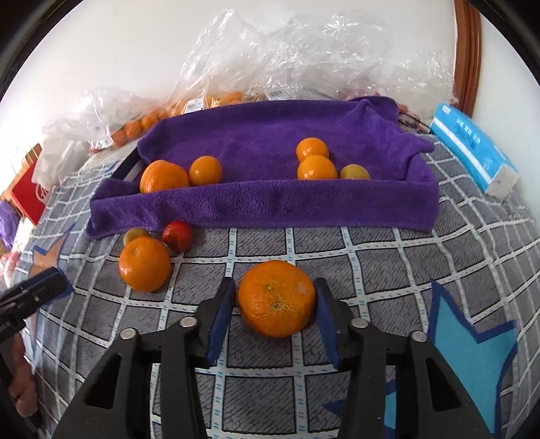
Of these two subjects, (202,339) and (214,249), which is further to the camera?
(214,249)

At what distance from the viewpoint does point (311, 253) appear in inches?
5.64

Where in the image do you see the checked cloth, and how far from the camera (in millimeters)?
[387,256], 133 millimeters

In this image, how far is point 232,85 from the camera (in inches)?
12.54

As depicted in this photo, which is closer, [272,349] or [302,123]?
[272,349]

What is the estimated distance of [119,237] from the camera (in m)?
0.163

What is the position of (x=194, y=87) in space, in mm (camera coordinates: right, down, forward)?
(-156, -278, 314)

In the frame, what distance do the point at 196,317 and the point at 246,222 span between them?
0.088 metres

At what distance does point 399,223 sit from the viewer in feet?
0.467

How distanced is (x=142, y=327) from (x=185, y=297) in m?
0.040

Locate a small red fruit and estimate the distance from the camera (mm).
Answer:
(177, 234), 141 mm

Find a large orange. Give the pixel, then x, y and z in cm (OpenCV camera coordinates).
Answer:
(276, 298), at (0.1, 3.2, 9.4)

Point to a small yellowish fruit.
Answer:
(135, 233)

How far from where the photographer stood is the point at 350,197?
0.137m

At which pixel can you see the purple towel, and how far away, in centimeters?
(270, 202), 14.3 centimeters

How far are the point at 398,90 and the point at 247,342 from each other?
1.521 feet

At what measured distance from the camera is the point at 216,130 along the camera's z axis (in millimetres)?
275

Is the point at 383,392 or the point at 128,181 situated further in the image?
the point at 128,181

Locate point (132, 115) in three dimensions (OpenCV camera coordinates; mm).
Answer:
(-297, -239, 310)

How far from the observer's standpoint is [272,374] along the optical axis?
91 millimetres

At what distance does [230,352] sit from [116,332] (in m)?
0.089

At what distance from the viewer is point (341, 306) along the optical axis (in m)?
0.088
